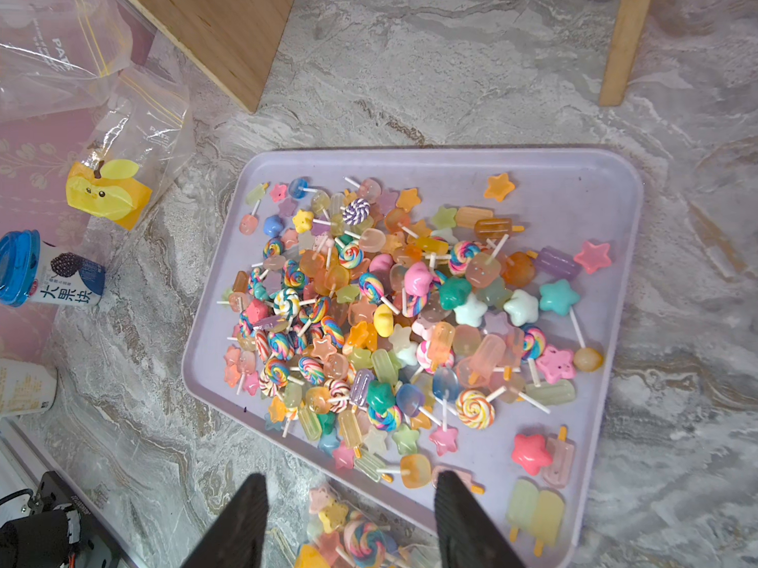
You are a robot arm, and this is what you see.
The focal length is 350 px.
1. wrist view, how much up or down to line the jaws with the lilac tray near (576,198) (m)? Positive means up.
+0.036
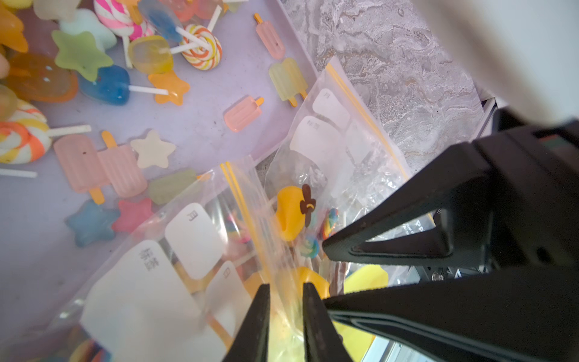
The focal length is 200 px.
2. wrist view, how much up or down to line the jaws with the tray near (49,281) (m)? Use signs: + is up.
+0.002
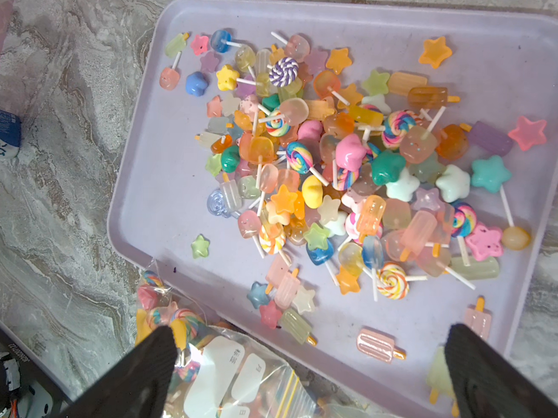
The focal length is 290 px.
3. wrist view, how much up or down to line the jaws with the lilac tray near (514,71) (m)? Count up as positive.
+0.062
